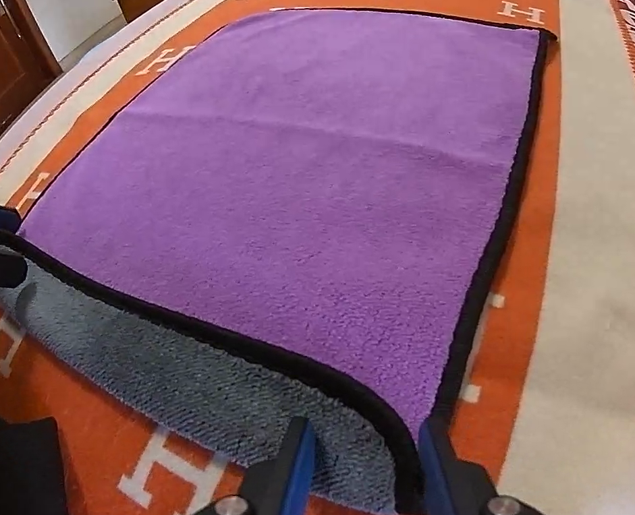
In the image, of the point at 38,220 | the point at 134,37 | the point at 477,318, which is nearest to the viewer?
the point at 477,318

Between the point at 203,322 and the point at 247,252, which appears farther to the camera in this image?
the point at 247,252

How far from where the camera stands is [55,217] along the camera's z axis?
0.232 metres

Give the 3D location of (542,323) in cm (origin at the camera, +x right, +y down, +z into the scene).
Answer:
(8.6, 2.4, 14.0)

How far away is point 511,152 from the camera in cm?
19.0

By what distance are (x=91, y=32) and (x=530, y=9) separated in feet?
12.660

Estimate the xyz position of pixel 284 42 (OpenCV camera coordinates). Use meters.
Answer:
(-0.031, -0.175, 0.302)

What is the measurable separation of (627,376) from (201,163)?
0.764 feet

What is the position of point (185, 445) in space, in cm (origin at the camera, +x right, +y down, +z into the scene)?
(-5.1, 6.8, 13.8)

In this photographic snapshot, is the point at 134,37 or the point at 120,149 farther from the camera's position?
the point at 134,37

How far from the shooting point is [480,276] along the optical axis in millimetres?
152

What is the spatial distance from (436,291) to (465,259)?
20 millimetres

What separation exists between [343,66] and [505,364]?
0.218 m

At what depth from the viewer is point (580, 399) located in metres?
0.120

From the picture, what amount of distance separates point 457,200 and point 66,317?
190 millimetres

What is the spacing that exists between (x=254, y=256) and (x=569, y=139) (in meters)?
0.183

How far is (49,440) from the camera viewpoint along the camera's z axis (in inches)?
5.66

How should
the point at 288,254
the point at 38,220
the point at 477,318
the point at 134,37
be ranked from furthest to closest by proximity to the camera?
1. the point at 134,37
2. the point at 38,220
3. the point at 288,254
4. the point at 477,318

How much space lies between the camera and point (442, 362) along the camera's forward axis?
0.442 feet

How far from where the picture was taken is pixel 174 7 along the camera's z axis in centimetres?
47.0

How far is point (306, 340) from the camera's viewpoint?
149 millimetres

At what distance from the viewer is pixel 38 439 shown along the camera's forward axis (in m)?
0.142

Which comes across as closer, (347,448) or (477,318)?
(347,448)
